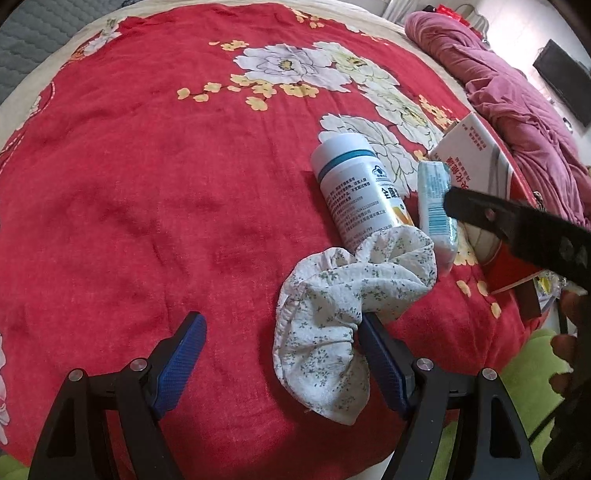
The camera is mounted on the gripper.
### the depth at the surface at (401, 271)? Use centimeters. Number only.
10.9

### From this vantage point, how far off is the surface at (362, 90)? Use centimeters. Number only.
27.7

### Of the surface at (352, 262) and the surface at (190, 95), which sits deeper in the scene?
surface at (190, 95)

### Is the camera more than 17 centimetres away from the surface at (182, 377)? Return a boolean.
False

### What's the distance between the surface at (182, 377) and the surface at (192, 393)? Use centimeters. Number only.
3.1

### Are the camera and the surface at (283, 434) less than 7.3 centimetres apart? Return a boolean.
False

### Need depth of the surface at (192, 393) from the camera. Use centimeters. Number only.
9.5

